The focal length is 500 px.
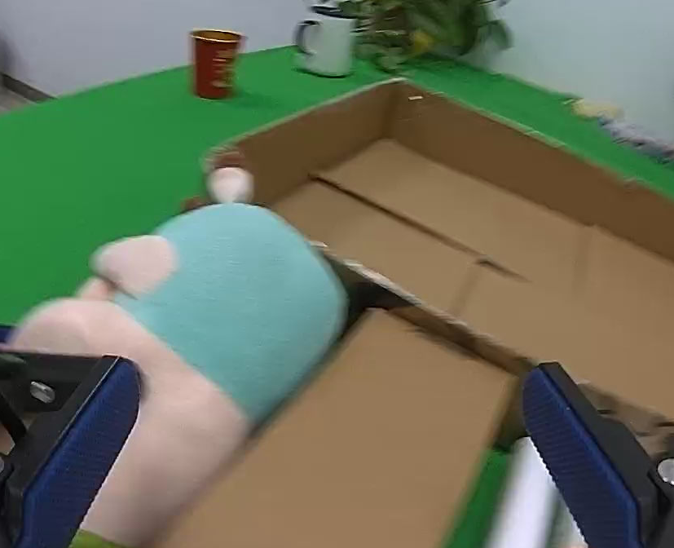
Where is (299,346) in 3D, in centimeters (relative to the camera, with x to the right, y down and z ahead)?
(-1.7, 3.3, 22.6)

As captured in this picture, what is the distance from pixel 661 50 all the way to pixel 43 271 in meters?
1.29

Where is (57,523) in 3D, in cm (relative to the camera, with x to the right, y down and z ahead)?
(-4.8, 4.6, 7.1)

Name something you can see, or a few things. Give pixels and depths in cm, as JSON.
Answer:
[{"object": "pig", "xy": [226, 307], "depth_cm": 20.9}]

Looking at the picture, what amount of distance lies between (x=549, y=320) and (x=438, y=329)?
0.16m

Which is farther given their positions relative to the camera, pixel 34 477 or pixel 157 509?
pixel 157 509

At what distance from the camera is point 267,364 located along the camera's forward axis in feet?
0.70

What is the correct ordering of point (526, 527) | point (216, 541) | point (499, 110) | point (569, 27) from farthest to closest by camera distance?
point (569, 27)
point (499, 110)
point (526, 527)
point (216, 541)

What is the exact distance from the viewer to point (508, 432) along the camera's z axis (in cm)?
26.1

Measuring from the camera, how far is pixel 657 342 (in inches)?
14.43

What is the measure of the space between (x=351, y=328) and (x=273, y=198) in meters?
0.19

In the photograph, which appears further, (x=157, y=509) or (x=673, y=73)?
(x=673, y=73)

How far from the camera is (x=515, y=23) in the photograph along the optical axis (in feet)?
3.60

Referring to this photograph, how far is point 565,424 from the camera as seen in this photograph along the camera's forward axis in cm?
9.4

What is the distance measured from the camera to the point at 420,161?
57.0 cm

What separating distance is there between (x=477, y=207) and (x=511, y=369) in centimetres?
29.4

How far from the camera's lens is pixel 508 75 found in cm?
115.6

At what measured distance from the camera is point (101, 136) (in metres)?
0.49
